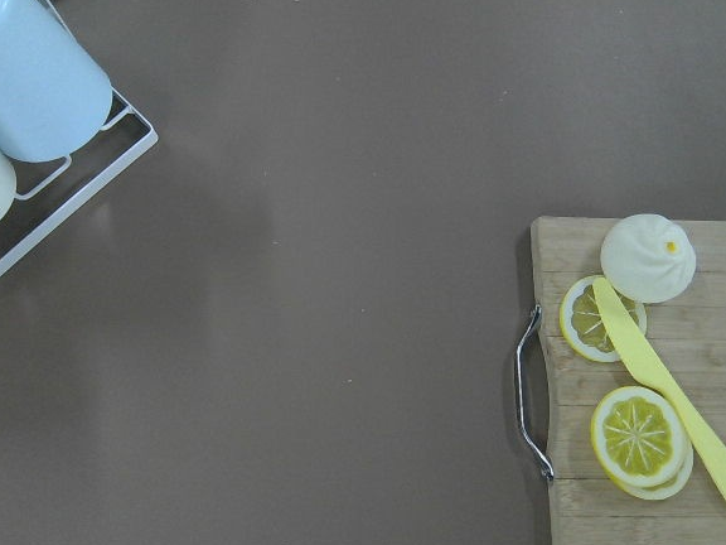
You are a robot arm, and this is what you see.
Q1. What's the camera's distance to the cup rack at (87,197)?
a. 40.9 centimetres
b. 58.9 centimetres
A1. a

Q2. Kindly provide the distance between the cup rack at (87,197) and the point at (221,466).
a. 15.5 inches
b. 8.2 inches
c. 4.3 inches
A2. b

